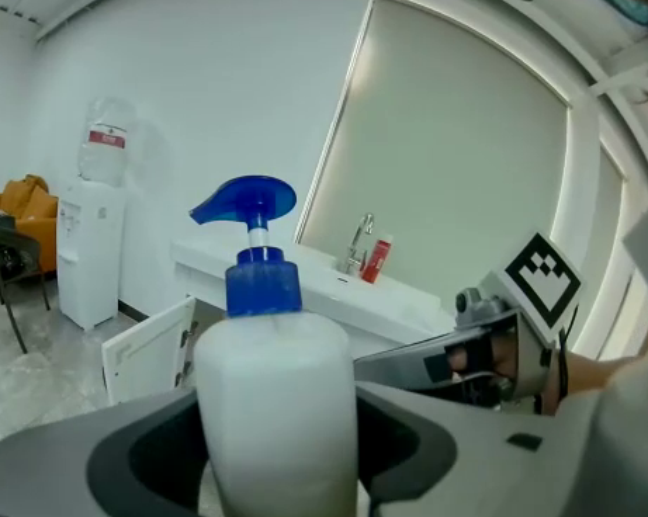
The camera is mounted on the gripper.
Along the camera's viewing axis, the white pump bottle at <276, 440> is 0.06 meters out.
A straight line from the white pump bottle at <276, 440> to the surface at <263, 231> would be 0.09 meters long.
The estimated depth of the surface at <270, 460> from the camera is 0.06 meters.
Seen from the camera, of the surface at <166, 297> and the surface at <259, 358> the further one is the surface at <166, 297>.
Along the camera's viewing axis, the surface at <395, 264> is 1.11 meters out.
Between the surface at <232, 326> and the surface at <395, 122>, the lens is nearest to the surface at <232, 326>.
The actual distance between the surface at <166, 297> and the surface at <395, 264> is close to 1.29 meters.
